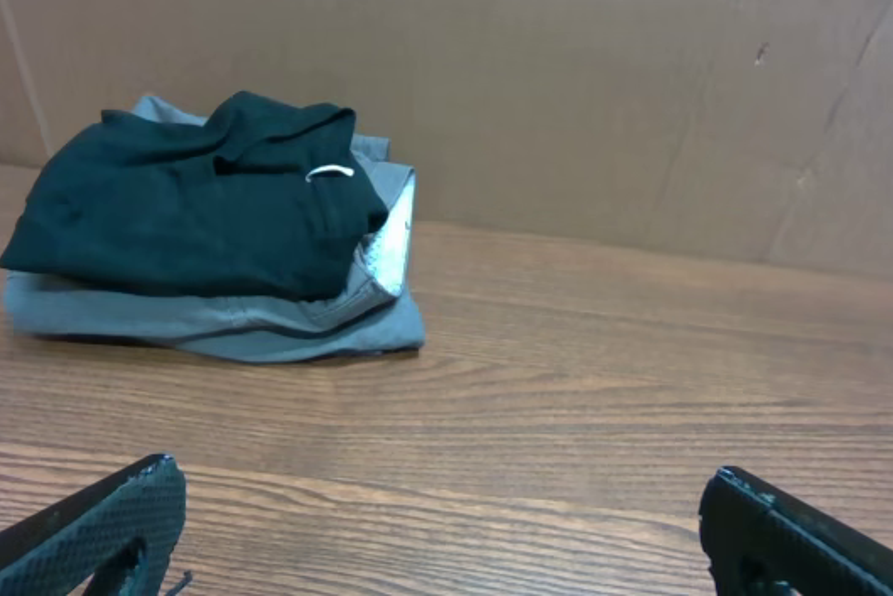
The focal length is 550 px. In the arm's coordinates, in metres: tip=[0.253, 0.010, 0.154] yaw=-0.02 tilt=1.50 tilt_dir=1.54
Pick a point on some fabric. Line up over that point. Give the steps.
Fabric: at (178, 208)
Going straight down, the gripper lands: below the picture
Gap right in the picture: about -0.165 m
Gap up in the picture: about 0.270 m
Picture right, in the arm's axes = (cos(yaw), sin(yaw)) = (cos(-0.02), sin(-0.02)) = (1.000, -0.020)
Picture up, in the arm's axes = (-sin(yaw), cos(yaw)) = (0.020, 1.000)
Move = gap right * picture right + gap up * picture up = -0.165 * (1.000, -0.020) + 0.270 * (0.020, 1.000) = (-0.160, 0.273) m
Goal = tip + move = (0.253, 0.010) + (-0.160, 0.273) = (0.093, 0.283) m
Length of the move = sqrt((-0.160)^2 + 0.273^2) = 0.316 m
Lined up to begin with (within 0.02 m)? 0.316 >= 0.02, so no
